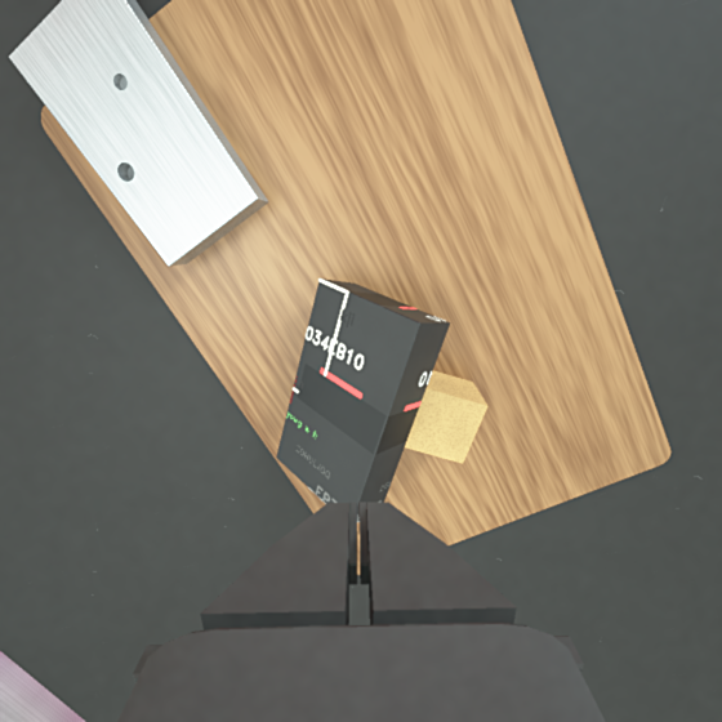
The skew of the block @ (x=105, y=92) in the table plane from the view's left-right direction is 57°.
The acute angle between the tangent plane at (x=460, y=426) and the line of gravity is 90°.
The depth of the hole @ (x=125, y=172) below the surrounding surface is 0.01 meters.
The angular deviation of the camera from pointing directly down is 19°.
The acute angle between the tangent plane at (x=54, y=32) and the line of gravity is 90°.
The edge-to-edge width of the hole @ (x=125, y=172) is 0.01 meters.
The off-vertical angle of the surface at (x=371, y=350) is 52°.
